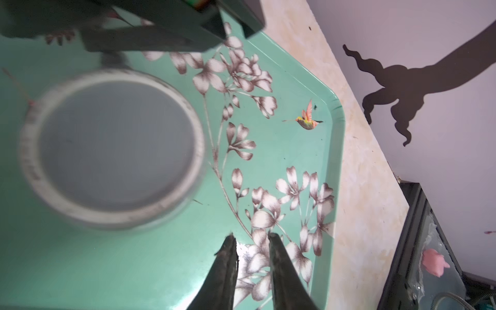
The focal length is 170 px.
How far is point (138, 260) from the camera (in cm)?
13.8
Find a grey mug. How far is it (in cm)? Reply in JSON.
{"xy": [112, 147], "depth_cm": 14.1}
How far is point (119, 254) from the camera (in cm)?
13.3
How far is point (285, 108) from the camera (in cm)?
24.2
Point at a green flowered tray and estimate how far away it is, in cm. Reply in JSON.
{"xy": [281, 145], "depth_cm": 22.8}
